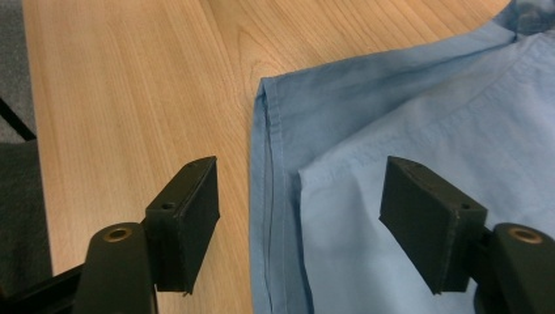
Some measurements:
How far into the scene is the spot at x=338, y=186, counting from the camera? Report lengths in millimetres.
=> The spot at x=338, y=186 sits about 139 mm away.
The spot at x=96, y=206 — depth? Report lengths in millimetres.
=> Approximately 136 mm.
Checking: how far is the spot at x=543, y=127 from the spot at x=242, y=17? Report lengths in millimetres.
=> I'd say 184 mm.
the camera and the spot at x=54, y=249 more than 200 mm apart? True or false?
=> false
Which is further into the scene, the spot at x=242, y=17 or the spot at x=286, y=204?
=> the spot at x=242, y=17
